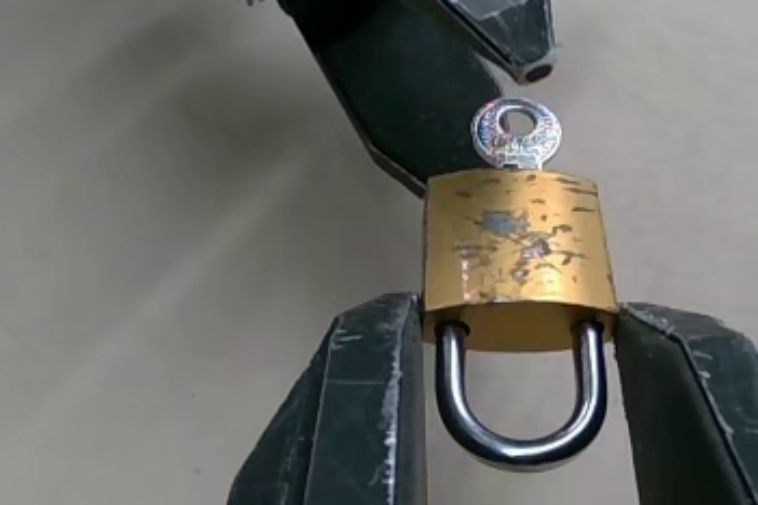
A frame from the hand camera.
**Ranked by vertical place in the image, with rank 1 nearest the top edge, which of the thin U-shaped shackle or the padlock has the higher-numbered rank?
[A] the padlock [B] the thin U-shaped shackle**
[B] the thin U-shaped shackle

**To centre the padlock, which direction would be counterproductive to pan, right or left?
[A] right [B] left**
[B] left

